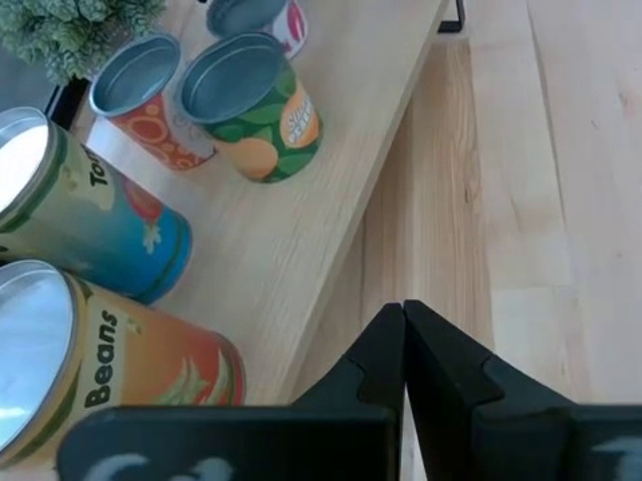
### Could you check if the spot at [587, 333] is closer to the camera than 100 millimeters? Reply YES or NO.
NO

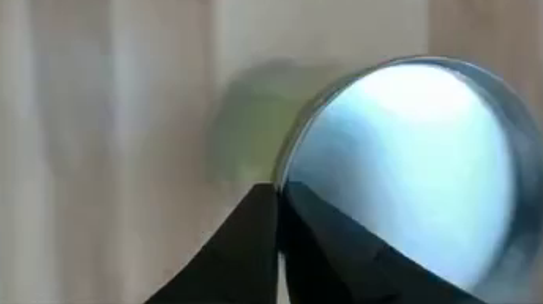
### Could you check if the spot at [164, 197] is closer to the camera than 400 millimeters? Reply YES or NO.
YES

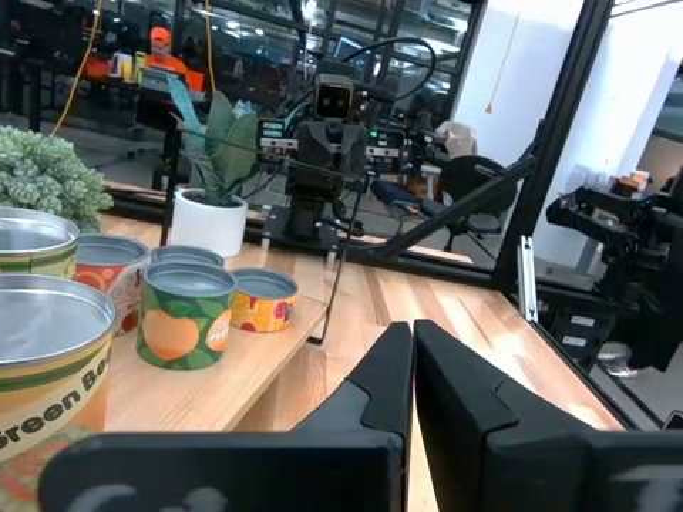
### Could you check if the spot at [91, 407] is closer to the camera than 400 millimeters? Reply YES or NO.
YES

